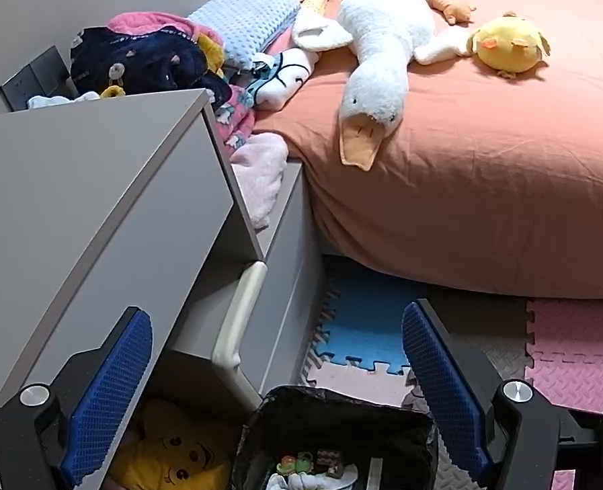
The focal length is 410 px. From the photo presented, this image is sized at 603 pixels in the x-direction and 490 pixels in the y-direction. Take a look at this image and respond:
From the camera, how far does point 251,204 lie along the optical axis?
2.370ft

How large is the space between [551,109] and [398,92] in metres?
0.379

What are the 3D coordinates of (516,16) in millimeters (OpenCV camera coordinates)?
(592, -592, 875)

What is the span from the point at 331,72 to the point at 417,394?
815 mm

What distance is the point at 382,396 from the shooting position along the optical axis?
3.033 feet

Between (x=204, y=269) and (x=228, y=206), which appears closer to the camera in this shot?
(x=228, y=206)

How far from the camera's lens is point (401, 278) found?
3.665 ft

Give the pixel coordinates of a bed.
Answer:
[579, 169]

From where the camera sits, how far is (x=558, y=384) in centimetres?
82.5

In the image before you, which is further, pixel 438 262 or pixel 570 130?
pixel 438 262

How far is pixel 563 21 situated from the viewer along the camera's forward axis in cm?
107.8

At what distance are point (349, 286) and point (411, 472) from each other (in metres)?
0.533

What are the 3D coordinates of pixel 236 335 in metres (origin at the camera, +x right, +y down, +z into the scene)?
(-0.096, 0.136, 0.608)

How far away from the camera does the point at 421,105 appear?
2.768ft

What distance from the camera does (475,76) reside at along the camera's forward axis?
90.1 cm

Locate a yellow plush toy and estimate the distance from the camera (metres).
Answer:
[176,478], 0.750 metres

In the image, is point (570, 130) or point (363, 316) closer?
point (570, 130)

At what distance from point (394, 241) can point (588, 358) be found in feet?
2.003

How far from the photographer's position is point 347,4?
3.290 ft
